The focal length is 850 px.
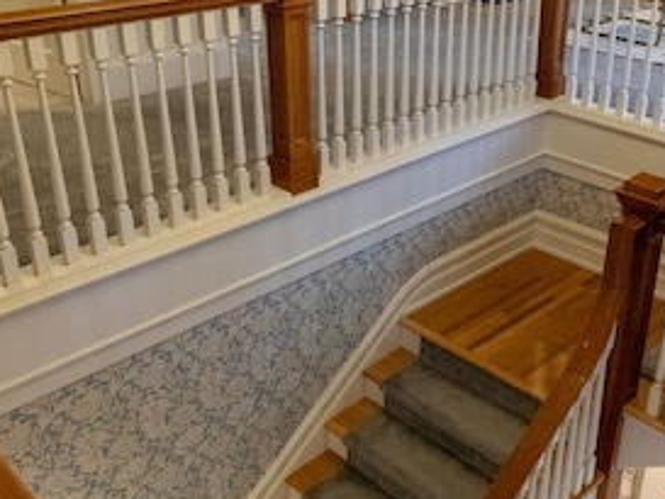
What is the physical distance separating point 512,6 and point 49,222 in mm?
2348

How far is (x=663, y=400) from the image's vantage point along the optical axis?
3038 millimetres

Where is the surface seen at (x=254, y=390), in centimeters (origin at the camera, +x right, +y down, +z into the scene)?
(-33, 61, 373)

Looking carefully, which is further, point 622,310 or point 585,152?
point 585,152

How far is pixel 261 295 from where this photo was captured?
3.54 meters

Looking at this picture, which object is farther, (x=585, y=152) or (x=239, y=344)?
(x=585, y=152)

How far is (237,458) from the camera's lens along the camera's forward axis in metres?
3.80

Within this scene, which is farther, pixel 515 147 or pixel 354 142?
pixel 515 147

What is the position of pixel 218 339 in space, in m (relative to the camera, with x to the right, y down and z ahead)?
(-0.45, 0.36, 3.46)

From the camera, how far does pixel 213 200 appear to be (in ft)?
11.2

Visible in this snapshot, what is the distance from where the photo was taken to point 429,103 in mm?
3997

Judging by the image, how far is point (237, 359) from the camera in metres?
3.58

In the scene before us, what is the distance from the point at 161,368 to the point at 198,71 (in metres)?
2.16

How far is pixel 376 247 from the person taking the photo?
13.0 ft

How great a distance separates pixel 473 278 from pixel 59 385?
2.32m

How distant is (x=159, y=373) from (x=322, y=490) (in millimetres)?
1220

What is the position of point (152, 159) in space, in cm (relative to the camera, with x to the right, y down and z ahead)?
(-77, -39, 381)

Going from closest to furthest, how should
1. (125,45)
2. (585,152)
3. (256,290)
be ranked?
(125,45) → (256,290) → (585,152)

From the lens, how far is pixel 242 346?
11.7 feet

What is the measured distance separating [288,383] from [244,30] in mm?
2133

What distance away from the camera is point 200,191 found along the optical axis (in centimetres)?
315

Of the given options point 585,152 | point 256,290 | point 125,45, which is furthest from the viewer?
point 585,152

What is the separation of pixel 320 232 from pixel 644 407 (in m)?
1.50
